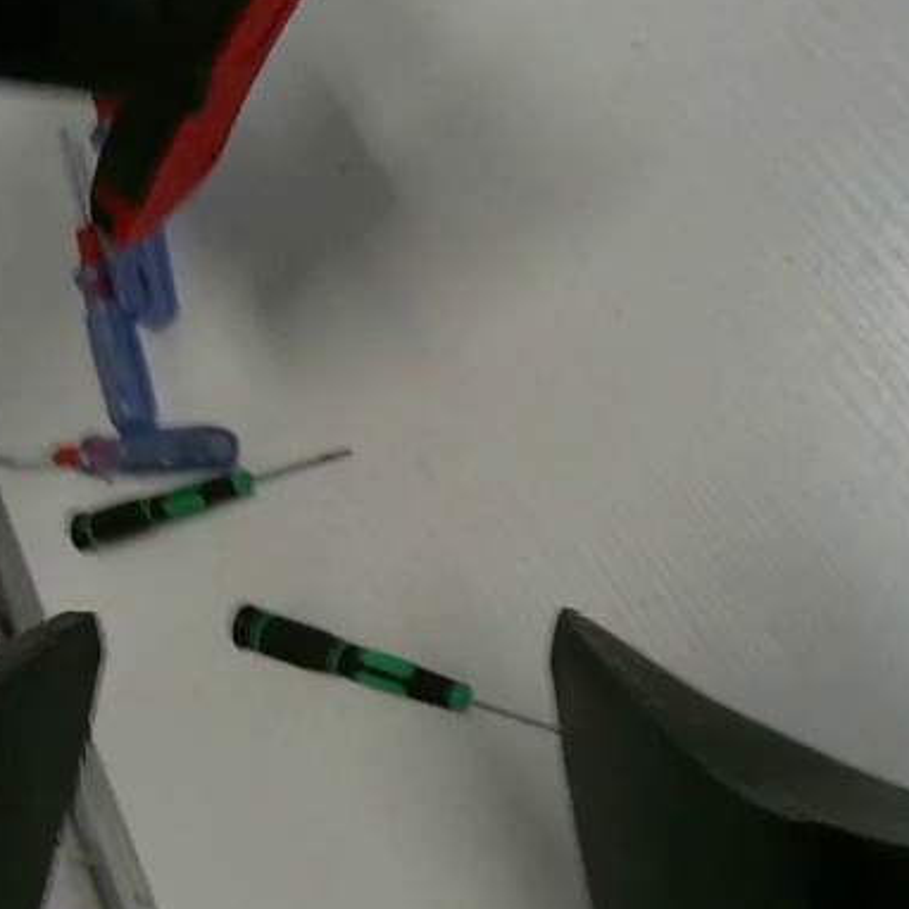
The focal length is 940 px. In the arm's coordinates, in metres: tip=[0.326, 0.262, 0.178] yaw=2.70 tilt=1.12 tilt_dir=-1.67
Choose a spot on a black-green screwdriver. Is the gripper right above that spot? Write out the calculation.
Black-green screwdriver: at (260, 631)
Going straight down, the gripper lands at: (646, 644)
Gap right in the picture ≈ -0.143 m
Gap up in the picture ≈ 0.004 m
Picture right, in the arm's axes = (cos(yaw), sin(yaw)) = (cos(2.70), sin(2.70)) = (-0.904, 0.427)
Picture up, in the arm's axes = (-sin(yaw), cos(yaw)) = (-0.427, -0.904)
Move = gap right * picture right + gap up * picture up = -0.143 * (-0.904, 0.427) + 0.004 * (-0.427, -0.904) = (0.128, -0.065) m
Target = tip + move = (0.326, 0.262) + (0.128, -0.065) = (0.454, 0.197) m
Length of the move = sqrt(0.128^2 + (-0.065)^2) = 0.144 m
Lined up (within 0.02 m)? 0.144 >= 0.02, so no
